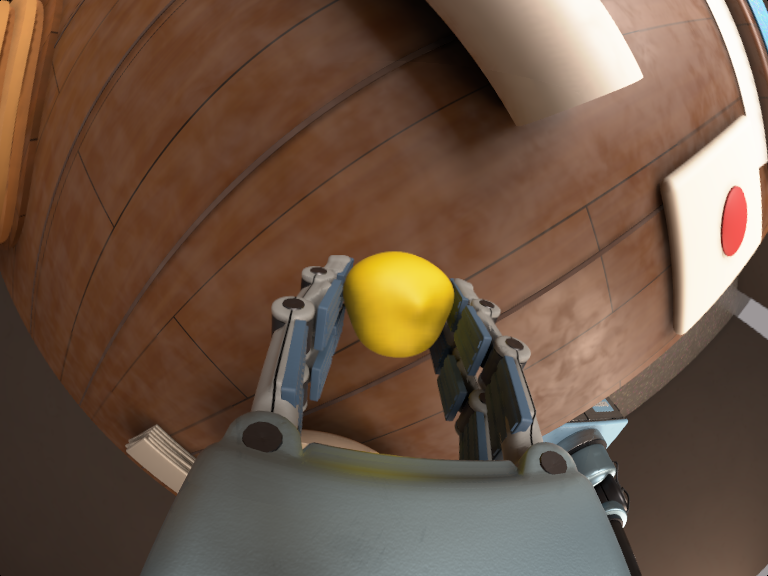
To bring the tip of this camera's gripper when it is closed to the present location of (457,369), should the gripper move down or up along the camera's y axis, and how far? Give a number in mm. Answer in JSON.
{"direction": "down", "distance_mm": 20}

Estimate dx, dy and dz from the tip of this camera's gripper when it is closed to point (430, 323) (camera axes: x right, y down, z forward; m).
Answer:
(0.016, -0.002, -0.019)

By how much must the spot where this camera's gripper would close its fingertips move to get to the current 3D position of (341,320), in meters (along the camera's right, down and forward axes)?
(-0.028, 0.000, 0.006)

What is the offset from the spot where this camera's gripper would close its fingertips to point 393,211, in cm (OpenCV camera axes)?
(0.3, -8.1, 8.7)

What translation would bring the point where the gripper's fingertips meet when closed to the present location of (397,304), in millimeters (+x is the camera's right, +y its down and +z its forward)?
(1, -11, -28)

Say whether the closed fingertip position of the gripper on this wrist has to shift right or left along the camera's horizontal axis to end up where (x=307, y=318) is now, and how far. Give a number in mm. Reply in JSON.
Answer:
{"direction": "left", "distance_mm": 30}

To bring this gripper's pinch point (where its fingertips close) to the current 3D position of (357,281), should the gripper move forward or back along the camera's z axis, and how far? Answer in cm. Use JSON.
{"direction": "back", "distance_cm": 2.5}

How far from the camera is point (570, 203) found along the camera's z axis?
0.734ft

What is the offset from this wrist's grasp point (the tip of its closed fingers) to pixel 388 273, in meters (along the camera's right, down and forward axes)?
(-0.003, -0.024, -0.026)

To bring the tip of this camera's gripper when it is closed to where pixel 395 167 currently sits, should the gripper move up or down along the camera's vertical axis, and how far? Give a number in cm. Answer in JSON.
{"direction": "up", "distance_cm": 11.5}

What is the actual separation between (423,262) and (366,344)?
4.6 centimetres

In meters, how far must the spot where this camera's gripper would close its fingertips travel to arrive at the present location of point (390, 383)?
0.181

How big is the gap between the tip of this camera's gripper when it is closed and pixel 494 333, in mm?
55

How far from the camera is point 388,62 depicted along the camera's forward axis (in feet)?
0.604

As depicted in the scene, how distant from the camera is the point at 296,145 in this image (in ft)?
0.699

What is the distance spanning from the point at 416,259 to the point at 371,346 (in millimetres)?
45

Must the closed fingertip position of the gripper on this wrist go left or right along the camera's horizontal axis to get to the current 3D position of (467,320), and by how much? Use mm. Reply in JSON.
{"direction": "right", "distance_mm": 31}

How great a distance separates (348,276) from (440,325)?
0.049 m

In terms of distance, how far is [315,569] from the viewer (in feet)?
0.080

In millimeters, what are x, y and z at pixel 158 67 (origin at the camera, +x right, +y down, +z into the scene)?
(-234, -229, 170)
